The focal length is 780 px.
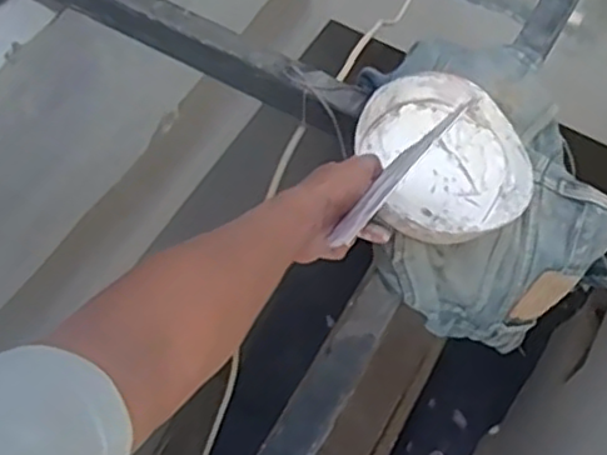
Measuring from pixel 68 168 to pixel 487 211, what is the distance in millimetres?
714

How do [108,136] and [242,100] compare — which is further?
[242,100]

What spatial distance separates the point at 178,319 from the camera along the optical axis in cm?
45.1

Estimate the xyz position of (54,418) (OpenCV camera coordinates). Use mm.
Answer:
(-101, 78, 319)

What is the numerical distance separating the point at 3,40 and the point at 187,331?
0.686 metres

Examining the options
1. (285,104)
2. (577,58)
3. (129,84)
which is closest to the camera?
(285,104)

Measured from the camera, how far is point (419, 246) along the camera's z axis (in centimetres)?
76.4

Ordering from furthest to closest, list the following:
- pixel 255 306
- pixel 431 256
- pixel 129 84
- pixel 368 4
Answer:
pixel 368 4 → pixel 129 84 → pixel 431 256 → pixel 255 306

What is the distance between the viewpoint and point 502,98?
0.854 meters

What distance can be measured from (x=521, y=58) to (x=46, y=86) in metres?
0.626

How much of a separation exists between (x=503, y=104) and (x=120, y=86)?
0.647 m

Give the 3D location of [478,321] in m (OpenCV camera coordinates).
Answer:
(0.193, 0.104, 0.859)

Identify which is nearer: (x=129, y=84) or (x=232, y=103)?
(x=129, y=84)

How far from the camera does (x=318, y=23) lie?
6.127 ft

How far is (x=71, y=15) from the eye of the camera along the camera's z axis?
1060 millimetres

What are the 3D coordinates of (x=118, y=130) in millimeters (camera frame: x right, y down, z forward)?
(-308, -161, 1301)

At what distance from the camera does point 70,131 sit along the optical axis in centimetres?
118.1

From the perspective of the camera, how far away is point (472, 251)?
0.793 meters

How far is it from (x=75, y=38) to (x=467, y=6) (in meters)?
0.975

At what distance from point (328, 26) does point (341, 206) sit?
135.1 centimetres

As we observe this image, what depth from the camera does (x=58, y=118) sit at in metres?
1.137

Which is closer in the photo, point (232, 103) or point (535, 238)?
point (535, 238)

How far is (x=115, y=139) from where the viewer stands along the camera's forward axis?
1.301 metres
